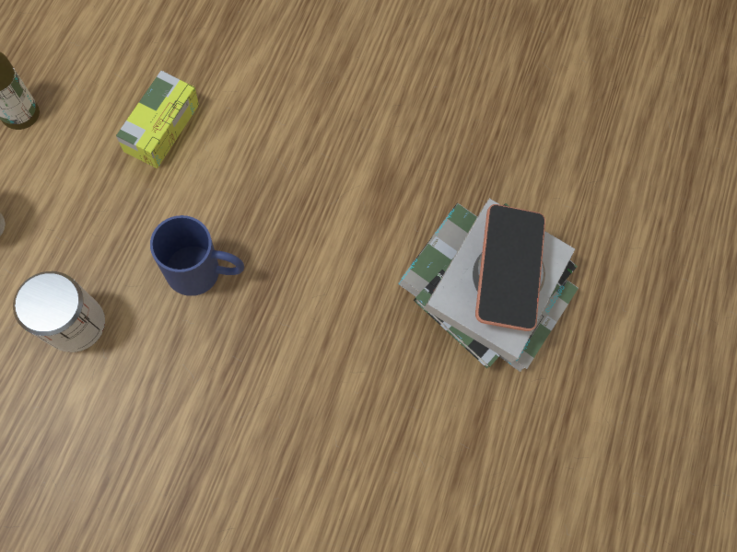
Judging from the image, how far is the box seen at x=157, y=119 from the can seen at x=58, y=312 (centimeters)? 29.3 centimeters.
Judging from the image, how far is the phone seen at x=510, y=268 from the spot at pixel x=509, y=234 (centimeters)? 4.4 centimeters.
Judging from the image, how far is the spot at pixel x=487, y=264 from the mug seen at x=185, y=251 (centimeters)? 39.0 centimeters.
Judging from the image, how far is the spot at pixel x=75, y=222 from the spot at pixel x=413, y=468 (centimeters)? 54.0 centimeters.
